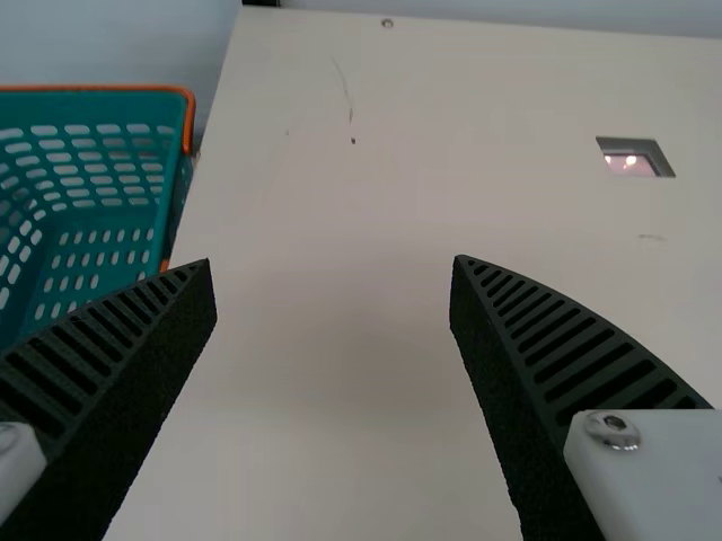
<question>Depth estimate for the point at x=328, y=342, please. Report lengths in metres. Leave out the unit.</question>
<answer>0.276</answer>
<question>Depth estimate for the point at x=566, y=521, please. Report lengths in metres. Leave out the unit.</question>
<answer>0.067</answer>
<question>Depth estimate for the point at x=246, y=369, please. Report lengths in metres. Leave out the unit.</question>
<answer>0.262</answer>
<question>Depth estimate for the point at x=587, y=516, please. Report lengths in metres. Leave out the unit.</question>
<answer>0.061</answer>
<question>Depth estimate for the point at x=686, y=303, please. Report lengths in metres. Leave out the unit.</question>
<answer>0.314</answer>
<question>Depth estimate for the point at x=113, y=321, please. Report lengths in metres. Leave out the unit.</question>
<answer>0.099</answer>
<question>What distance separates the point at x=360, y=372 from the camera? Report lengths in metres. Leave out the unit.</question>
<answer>0.267</answer>
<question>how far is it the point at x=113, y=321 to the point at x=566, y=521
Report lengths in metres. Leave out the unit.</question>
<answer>0.097</answer>
